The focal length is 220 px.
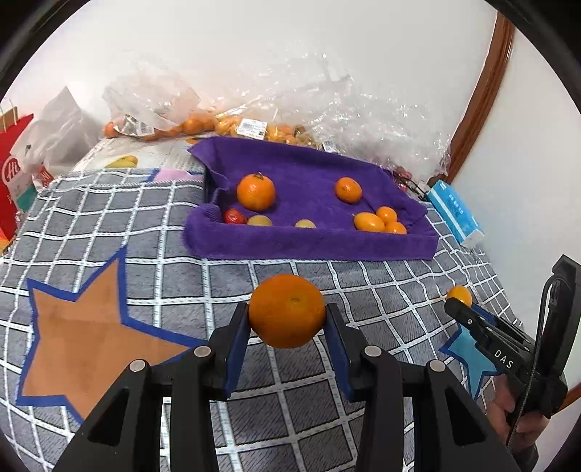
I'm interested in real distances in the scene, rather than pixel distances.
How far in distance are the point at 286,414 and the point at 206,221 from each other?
0.516 ft

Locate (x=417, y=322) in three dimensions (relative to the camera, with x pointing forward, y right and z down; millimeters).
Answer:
(207, 143, 77)

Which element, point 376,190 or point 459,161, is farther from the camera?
point 459,161

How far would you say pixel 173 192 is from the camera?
237 mm

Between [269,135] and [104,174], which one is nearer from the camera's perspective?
[104,174]

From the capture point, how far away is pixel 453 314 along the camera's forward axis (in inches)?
6.71

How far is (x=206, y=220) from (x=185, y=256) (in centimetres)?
4.0

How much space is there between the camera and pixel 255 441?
105mm

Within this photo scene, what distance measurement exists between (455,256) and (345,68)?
0.472 metres

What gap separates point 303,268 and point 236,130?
1.053 feet

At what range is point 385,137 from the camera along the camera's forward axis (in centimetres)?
37.9

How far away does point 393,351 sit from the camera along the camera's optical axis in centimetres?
17.5

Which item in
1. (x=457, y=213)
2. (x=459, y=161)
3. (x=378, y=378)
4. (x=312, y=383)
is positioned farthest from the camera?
(x=459, y=161)

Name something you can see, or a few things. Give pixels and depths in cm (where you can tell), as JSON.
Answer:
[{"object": "clear plastic bags", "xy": [327, 109]}, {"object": "orange", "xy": [287, 310], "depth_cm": 10.1}, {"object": "blanket", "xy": [109, 225], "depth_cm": 18.1}]

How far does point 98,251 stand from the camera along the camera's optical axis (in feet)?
0.517

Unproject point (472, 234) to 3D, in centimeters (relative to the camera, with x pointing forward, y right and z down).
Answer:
(34.5, 38.5, -3.7)

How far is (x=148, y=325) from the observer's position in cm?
13.7

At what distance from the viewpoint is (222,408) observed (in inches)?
4.49
